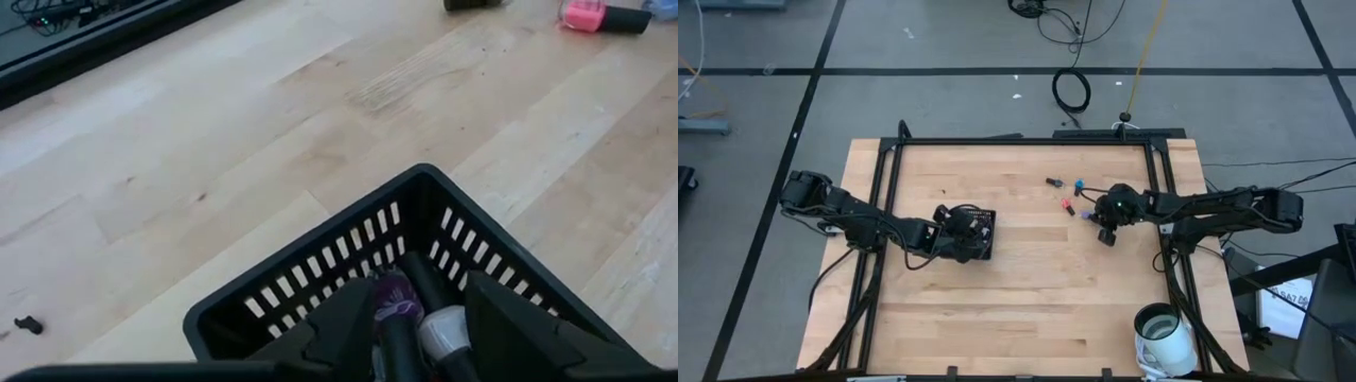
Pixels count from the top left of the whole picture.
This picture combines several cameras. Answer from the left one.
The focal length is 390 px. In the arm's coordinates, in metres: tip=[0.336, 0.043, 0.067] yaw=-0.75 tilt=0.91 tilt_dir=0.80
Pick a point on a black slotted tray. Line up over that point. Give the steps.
Black slotted tray: at (295, 286)
Where the gripper would land: (406, 332)
Gap right in the picture ≈ -0.043 m
Gap up in the picture ≈ 0.016 m
Picture right, in the arm's axes = (cos(yaw), sin(yaw)) = (cos(-0.75), sin(-0.75)) = (0.732, -0.682)
Picture up, in the arm's axes = (-sin(yaw), cos(yaw)) = (0.682, 0.732)
Move = gap right × picture right + gap up × picture up = -0.043 × (0.732, -0.682) + 0.016 × (0.682, 0.732) = (-0.021, 0.041) m
Target = tip + move = (0.336, 0.043) + (-0.021, 0.041) = (0.315, 0.084) m
Length of the move = √((-0.021)² + 0.041²) = 0.046 m
Already lined up (within 0.02 m)? 0.046 ≥ 0.02, so no
